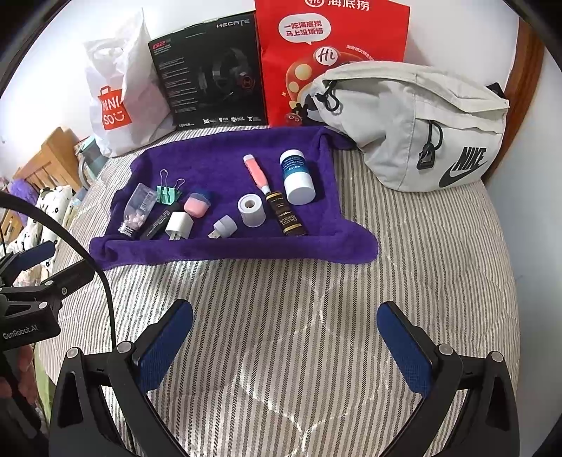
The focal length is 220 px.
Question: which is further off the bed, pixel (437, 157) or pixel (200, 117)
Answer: pixel (437, 157)

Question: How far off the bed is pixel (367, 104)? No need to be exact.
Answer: about 11 cm

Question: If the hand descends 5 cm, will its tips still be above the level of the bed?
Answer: yep

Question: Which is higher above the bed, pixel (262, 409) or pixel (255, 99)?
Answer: pixel (255, 99)

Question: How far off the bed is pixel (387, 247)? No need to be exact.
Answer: about 0 cm

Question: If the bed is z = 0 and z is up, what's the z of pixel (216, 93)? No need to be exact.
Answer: about 9 cm

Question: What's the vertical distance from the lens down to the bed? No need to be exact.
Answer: about 23 cm

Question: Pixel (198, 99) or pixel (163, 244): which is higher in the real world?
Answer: pixel (198, 99)

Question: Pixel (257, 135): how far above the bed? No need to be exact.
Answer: about 3 cm

